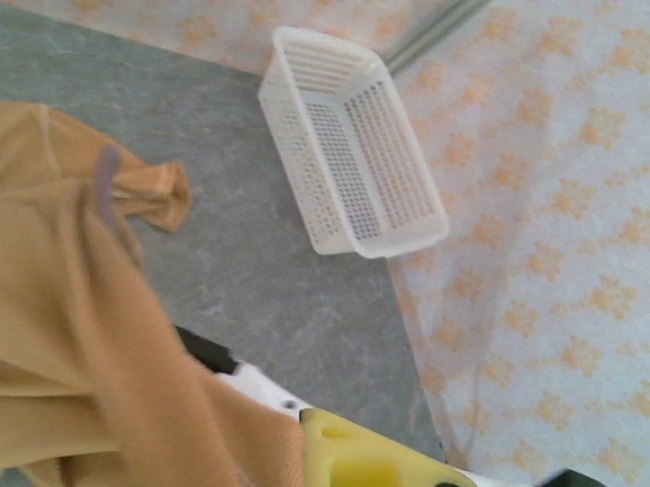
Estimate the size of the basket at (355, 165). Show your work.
Actual span ≈ 35.6 cm
Edge pixels: (305, 29), (389, 257)
Span in the image = √((389 − 305)² + (257 − 29)²) = 243 px
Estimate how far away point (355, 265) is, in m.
0.712
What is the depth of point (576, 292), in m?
0.607
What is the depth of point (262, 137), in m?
0.669
